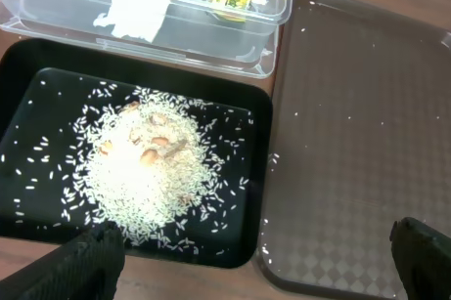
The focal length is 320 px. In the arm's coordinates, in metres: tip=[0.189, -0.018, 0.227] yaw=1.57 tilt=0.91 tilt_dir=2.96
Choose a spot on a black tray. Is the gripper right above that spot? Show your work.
Black tray: at (48, 75)
Going straight down, the gripper lands at: (197, 260)
Gap right in the picture ~ -0.177 m
Gap up in the picture ~ 0.181 m
Picture right, in the arm's axes = (cos(yaw), sin(yaw)) = (cos(1.57), sin(1.57)) = (0.001, 1.000)
Picture up, in the arm's axes = (-sin(yaw), cos(yaw)) = (-1.000, 0.001)
Move = gap right * picture right + gap up * picture up = -0.177 * (0.001, 1.000) + 0.181 * (-1.000, 0.001) = (-0.181, -0.177) m
Target = tip + move = (0.189, -0.018) + (-0.181, -0.177) = (0.008, -0.195) m
Length of the move = sqrt((-0.181)**2 + (-0.177)**2) = 0.253 m
Lined up (within 0.02 m)? 0.253 >= 0.02, so no
